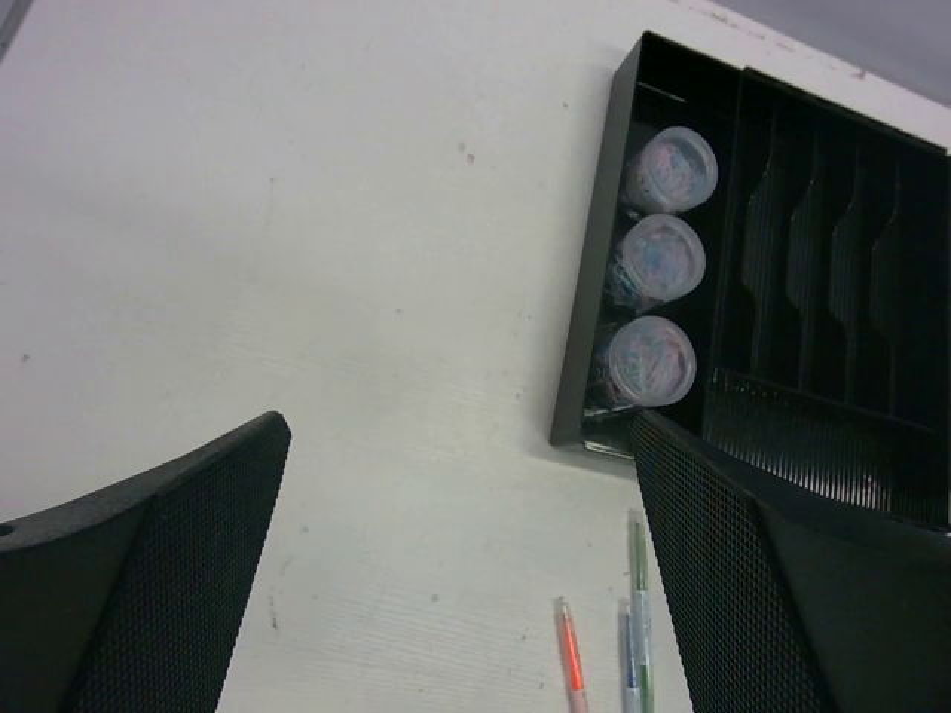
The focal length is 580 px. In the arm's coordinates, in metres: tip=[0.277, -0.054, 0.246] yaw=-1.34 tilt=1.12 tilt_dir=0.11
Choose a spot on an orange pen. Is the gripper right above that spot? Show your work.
Orange pen: pixel (569, 652)
Where the gripper would land: (379, 492)
Gap right in the image ≈ 0.127 m
Gap up in the image ≈ -0.103 m
Image right, in the arm's axes = (cos(yaw), sin(yaw)) = (cos(-1.34), sin(-1.34)) = (0.229, -0.973)
Image up, in the arm's axes = (-sin(yaw), cos(yaw)) = (0.973, 0.229)
Move = gap right × image right + gap up × image up = 0.127 × (0.229, -0.973) + (-0.103) × (0.973, 0.229) = (-0.071, -0.147) m
Target = tip + move = (0.277, -0.054) + (-0.071, -0.147) = (0.206, -0.201) m
Distance to move = √((-0.071)² + (-0.147)²) = 0.163 m
Lined up (within 0.02 m)? 0.163 ≥ 0.02, so no
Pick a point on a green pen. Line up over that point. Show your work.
Green pen: pixel (636, 594)
Where the gripper would land: (379, 492)
Gap right in the image ≈ 0.178 m
Gap up in the image ≈ -0.069 m
Image right, in the arm's axes = (cos(yaw), sin(yaw)) = (cos(-1.34), sin(-1.34)) = (0.229, -0.973)
Image up, in the arm's axes = (-sin(yaw), cos(yaw)) = (0.973, 0.229)
Move = gap right × image right + gap up × image up = 0.178 × (0.229, -0.973) + (-0.069) × (0.973, 0.229) = (-0.026, -0.189) m
Target = tip + move = (0.277, -0.054) + (-0.026, -0.189) = (0.251, -0.243) m
Distance to move = √((-0.026)² + (-0.189)²) = 0.191 m
Lined up already (within 0.02 m)? 0.191 ≥ 0.02, so no
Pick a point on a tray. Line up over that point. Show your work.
Tray: pixel (587, 340)
Where the gripper would land: (379, 492)
Gap right in the image ≈ 0.127 m
Gap up in the image ≈ 0.096 m
Image right, in the arm's axes = (cos(yaw), sin(yaw)) = (cos(-1.34), sin(-1.34)) = (0.229, -0.973)
Image up, in the arm's axes = (-sin(yaw), cos(yaw)) = (0.973, 0.229)
Move = gap right × image right + gap up × image up = 0.127 × (0.229, -0.973) + 0.096 × (0.973, 0.229) = (0.122, -0.102) m
Target = tip + move = (0.277, -0.054) + (0.122, -0.102) = (0.399, -0.156) m
Distance to move = √(0.122² + (-0.102)²) = 0.159 m
Lined up already (within 0.02 m)? 0.159 ≥ 0.02, so no
